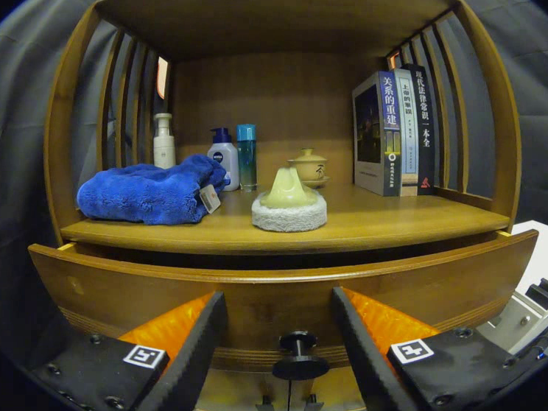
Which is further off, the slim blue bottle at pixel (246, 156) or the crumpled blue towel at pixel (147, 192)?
slim blue bottle
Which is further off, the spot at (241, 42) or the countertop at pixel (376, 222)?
spot at (241, 42)
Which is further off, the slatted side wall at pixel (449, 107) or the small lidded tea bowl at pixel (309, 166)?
small lidded tea bowl
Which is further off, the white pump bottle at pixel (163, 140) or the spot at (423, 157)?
white pump bottle at pixel (163, 140)
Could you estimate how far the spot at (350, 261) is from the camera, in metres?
0.205
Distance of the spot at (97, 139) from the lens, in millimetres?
279
